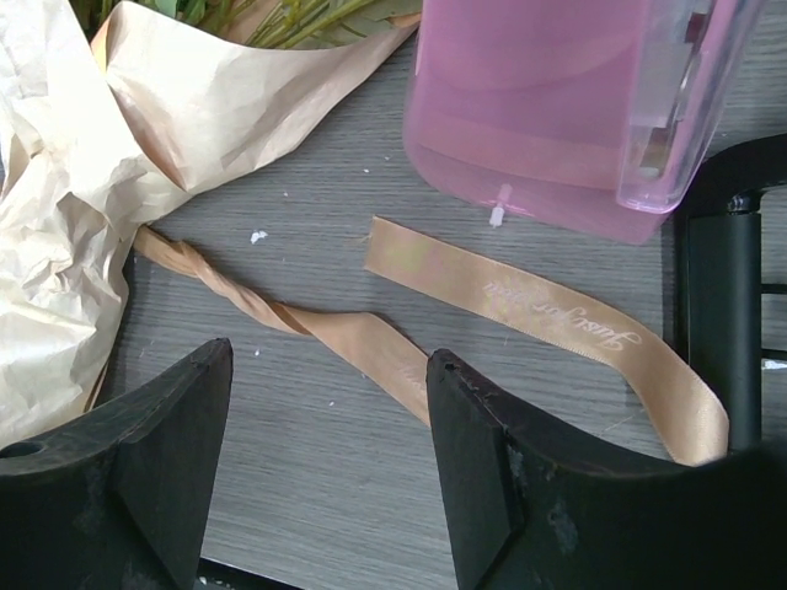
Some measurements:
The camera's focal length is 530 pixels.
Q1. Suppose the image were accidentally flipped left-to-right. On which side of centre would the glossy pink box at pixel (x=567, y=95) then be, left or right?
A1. left

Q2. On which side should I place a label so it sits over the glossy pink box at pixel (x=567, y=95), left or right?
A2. right

